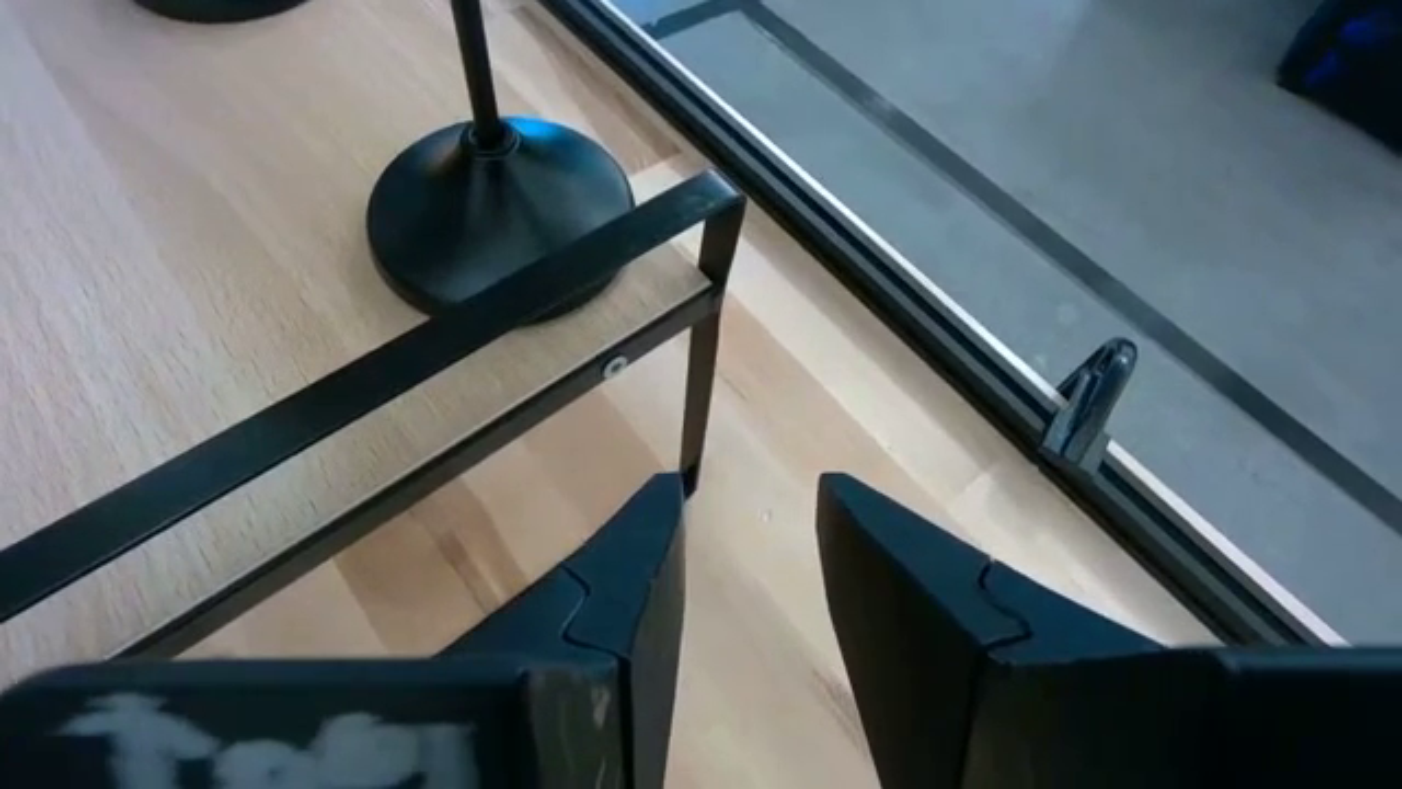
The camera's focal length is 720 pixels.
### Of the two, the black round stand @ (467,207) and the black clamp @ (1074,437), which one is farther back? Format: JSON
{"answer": "black clamp"}

